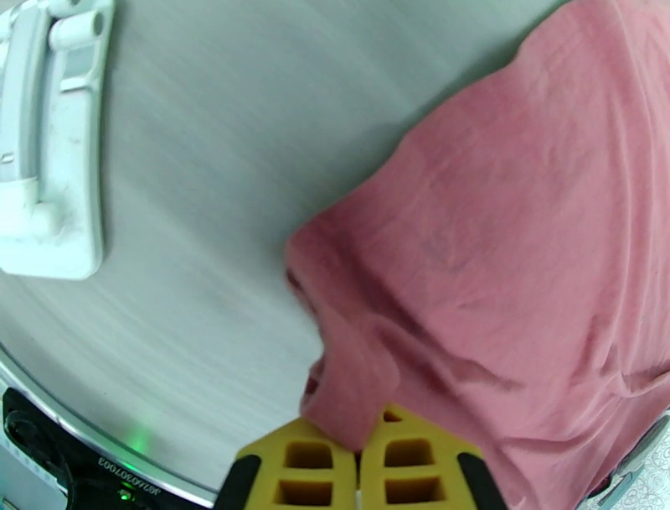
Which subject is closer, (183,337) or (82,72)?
(82,72)

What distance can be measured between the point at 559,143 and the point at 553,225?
0.038 meters

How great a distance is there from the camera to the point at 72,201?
0.299 feet

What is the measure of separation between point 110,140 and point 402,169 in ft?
0.355

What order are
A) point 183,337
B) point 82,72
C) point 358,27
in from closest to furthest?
point 82,72 < point 358,27 < point 183,337

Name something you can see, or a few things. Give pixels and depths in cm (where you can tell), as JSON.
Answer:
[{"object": "white bracket", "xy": [50, 143]}, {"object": "maroon cloth", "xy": [519, 252], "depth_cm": 14.2}]

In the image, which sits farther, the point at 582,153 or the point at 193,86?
the point at 582,153

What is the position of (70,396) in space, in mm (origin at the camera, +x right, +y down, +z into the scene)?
(-145, 77, 124)

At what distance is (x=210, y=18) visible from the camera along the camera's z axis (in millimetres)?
95

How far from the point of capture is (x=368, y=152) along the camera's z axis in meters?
0.123

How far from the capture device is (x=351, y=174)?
0.408 feet

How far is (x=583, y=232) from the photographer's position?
14.7 centimetres

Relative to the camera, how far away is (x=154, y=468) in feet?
0.492

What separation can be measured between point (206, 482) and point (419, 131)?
8.41 inches

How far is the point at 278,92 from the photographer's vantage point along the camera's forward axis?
0.110 m

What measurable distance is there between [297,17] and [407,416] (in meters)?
0.128

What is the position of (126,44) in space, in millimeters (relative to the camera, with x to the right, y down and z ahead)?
(-79, -74, 90)

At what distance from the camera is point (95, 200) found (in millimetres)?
98
